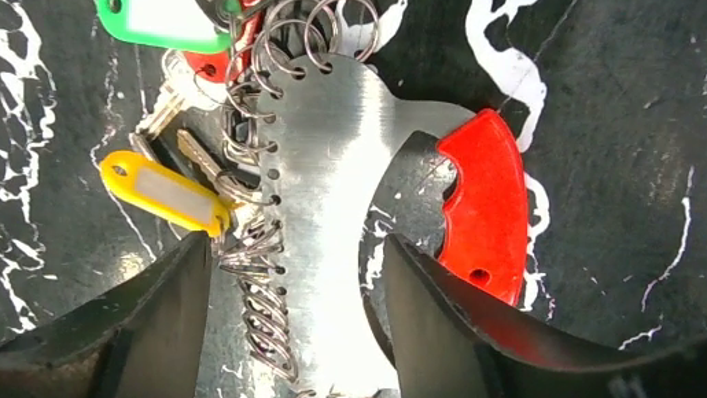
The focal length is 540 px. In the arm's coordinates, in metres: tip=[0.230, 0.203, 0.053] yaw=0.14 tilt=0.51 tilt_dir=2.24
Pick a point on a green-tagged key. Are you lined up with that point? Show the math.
Green-tagged key: at (148, 7)
Spot straight below the gripper: (326, 186)
Gap right in the picture ~ -0.055 m
Gap up in the picture ~ 0.058 m
Picture right, in the arm's axes = (cos(yaw), sin(yaw)) = (cos(0.14), sin(0.14)) = (0.990, 0.140)
Picture up, in the arm's axes = (-sin(yaw), cos(yaw)) = (-0.140, 0.990)
Move = gap right * picture right + gap up * picture up = -0.055 * (0.990, 0.140) + 0.058 * (-0.140, 0.990) = (-0.063, 0.050) m
Target = tip + move = (0.230, 0.203) + (-0.063, 0.050) = (0.167, 0.253) m
Length of the move = sqrt((-0.063)**2 + 0.050**2) = 0.080 m
Lined up (within 0.02 m)? 0.080 >= 0.02, so no
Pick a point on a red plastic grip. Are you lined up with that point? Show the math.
Red plastic grip: at (486, 209)
Spot straight below the gripper: (326, 186)
Gap right in the picture ~ 0.052 m
Gap up in the picture ~ -0.002 m
Picture right, in the arm's axes = (cos(yaw), sin(yaw)) = (cos(0.14), sin(0.14)) = (0.990, 0.140)
Picture up, in the arm's axes = (-sin(yaw), cos(yaw)) = (-0.140, 0.990)
Move = gap right * picture right + gap up * picture up = 0.052 * (0.990, 0.140) + (-0.002) * (-0.140, 0.990) = (0.052, 0.005) m
Target = tip + move = (0.230, 0.203) + (0.052, 0.005) = (0.282, 0.208) m
Length of the move = sqrt(0.052**2 + 0.005**2) = 0.052 m
Lined up (within 0.02 m)? 0.052 >= 0.02, so no
